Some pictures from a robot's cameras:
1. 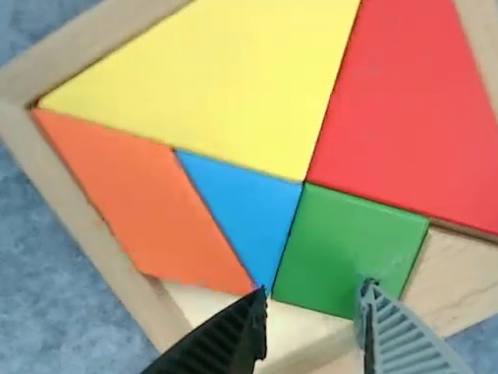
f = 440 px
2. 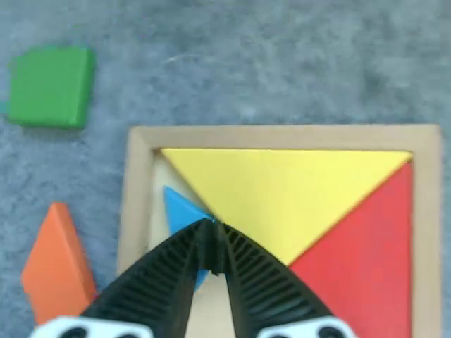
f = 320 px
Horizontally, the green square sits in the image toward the left.
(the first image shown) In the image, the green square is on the right.
